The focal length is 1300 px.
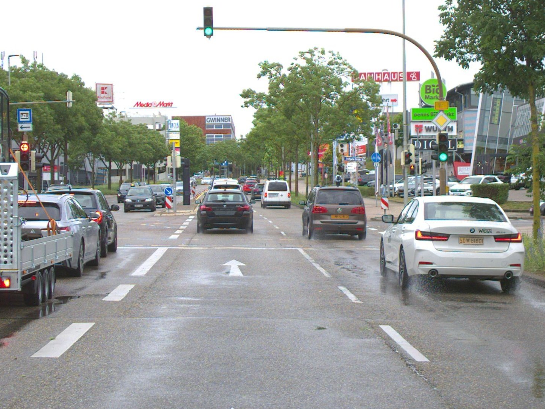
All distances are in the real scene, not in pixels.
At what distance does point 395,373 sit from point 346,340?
2548mm

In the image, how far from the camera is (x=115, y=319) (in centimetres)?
1505

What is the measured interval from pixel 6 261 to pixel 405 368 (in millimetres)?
5514

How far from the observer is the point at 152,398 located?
31.3ft

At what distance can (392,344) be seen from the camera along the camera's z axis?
12.9m

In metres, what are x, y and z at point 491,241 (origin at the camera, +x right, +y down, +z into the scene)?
(3.13, 0.52, 18.59)

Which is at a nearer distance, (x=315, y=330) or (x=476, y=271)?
(x=315, y=330)

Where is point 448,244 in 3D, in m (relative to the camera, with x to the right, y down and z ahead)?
(2.53, 0.57, 18.70)

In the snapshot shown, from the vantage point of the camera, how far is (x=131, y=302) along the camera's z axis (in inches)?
683

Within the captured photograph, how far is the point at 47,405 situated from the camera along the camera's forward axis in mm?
9143

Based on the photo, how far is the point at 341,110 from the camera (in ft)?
262

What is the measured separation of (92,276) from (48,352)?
10.5 metres

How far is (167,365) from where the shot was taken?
11.1 metres

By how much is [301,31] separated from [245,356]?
25.5m

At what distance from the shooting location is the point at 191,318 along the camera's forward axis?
600 inches

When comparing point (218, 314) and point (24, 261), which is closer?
point (24, 261)

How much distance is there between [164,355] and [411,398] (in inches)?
121

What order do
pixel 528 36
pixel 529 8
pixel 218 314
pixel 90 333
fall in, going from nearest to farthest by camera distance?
pixel 90 333
pixel 218 314
pixel 529 8
pixel 528 36

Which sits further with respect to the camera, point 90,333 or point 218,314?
point 218,314

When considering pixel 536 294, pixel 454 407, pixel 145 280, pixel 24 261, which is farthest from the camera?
pixel 145 280

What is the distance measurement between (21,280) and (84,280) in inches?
263

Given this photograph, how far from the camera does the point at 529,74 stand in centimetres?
2516

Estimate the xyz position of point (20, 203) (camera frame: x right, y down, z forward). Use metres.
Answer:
(-2.88, -0.01, 14.78)
